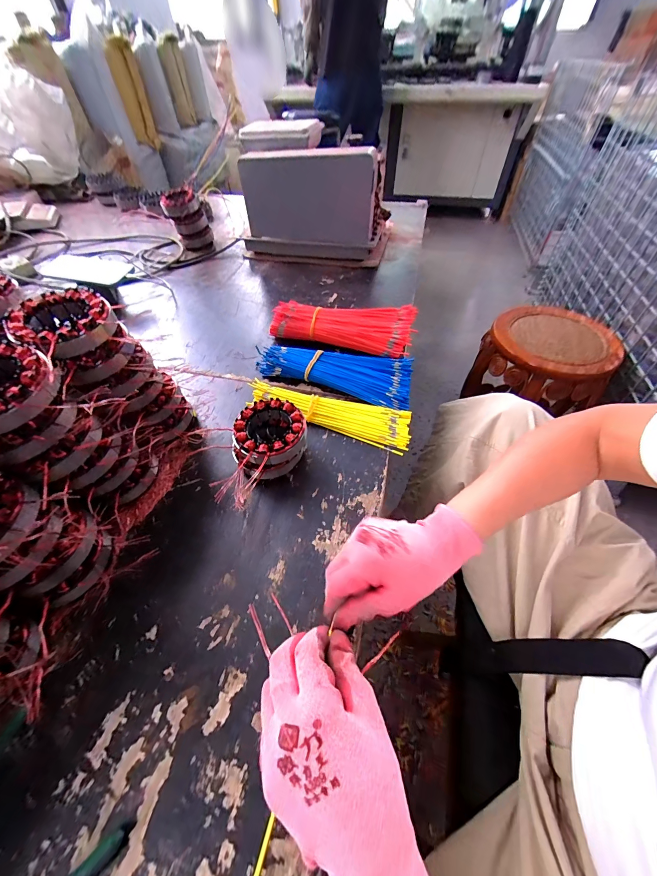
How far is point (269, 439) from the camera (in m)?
0.370
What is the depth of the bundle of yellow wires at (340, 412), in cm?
46.6
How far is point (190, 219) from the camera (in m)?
0.772
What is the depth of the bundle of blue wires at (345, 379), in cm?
50.8
